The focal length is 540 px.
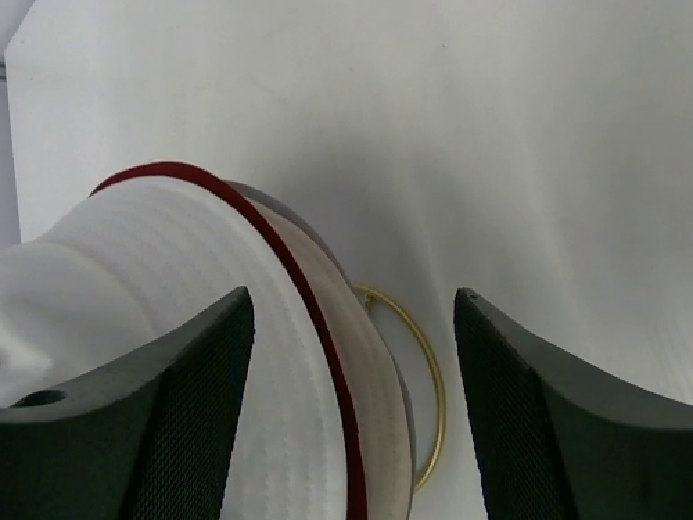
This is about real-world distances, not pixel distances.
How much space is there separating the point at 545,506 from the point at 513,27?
0.25 metres

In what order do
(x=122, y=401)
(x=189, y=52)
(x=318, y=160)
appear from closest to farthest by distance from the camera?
(x=122, y=401) → (x=318, y=160) → (x=189, y=52)

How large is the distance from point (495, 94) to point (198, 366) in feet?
0.76

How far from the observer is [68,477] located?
6.0 centimetres

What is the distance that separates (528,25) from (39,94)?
70.4 centimetres

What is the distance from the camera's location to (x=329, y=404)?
18.3 cm

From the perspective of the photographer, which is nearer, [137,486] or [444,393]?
[137,486]

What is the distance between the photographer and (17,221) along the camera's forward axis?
2.772ft

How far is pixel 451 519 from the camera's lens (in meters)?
0.31

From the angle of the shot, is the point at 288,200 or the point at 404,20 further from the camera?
the point at 288,200

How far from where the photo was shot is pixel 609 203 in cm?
24.4

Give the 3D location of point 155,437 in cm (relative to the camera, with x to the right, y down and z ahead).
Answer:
(-2.9, 2.7, 8.4)

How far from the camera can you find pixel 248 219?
0.20 m

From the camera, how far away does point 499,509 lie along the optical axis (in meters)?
0.11

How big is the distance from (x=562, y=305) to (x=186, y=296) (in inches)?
6.91

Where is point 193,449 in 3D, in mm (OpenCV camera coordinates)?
(-28, 35, 102)

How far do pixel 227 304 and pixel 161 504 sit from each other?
5.5 centimetres

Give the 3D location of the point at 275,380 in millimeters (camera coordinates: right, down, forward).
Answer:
(-24, 40, 183)

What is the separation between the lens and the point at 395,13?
0.32 meters

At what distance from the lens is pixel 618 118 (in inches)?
9.41

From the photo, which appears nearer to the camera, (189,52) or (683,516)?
(683,516)

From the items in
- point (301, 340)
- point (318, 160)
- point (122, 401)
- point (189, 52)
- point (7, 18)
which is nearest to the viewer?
point (122, 401)

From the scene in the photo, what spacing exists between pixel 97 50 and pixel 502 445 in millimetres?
650
